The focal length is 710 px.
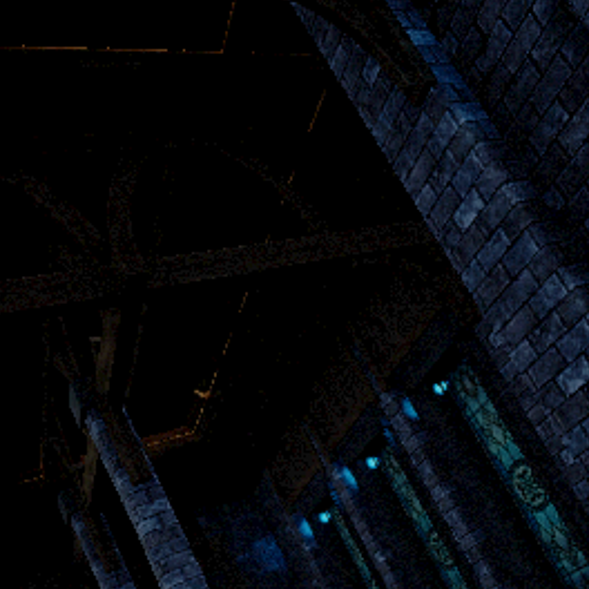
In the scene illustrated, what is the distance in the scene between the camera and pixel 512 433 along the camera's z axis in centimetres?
1000

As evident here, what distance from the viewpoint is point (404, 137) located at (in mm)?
5922

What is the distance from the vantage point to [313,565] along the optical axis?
1629 centimetres

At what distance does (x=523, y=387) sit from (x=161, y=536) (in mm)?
5370

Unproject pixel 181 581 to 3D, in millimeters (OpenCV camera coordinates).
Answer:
(-1481, 3881, 9353)

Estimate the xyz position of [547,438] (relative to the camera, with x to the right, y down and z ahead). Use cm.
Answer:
(349, 198, 919)

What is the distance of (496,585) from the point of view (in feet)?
34.7

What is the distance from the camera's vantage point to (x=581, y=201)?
4.84 m

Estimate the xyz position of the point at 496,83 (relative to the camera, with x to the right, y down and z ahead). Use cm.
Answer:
(150, -145, 538)

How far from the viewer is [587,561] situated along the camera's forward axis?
9009 mm

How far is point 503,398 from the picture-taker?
33.6 ft

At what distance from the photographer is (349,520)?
586 inches

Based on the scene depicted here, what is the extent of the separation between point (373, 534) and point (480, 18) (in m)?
10.7

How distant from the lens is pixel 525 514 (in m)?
10.5
